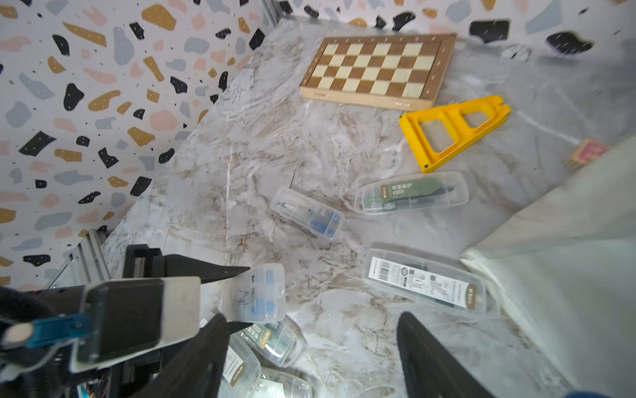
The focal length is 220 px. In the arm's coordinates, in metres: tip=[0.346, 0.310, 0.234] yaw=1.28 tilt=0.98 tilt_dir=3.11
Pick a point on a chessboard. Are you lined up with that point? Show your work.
Chessboard: at (372, 71)
Going straight down, the gripper lands at: (374, 322)
Gap right in the picture ~ 0.041 m
Gap up in the picture ~ 0.349 m
Picture right, in the arm's axes = (cos(yaw), sin(yaw)) = (cos(1.28), sin(1.28)) = (0.287, 0.958)
Picture up, in the arm's axes = (-sin(yaw), cos(yaw)) = (-0.958, 0.287)
Move = gap right * picture right + gap up * picture up = 0.041 * (0.287, 0.958) + 0.349 * (-0.958, 0.287) = (-0.323, 0.139) m
Goal = tip + move = (0.346, 0.310) + (-0.323, 0.139) = (0.023, 0.449) m
Length of the move = sqrt((-0.323)**2 + 0.139**2) = 0.352 m
Lined up (within 0.02 m)? 0.352 >= 0.02, so no
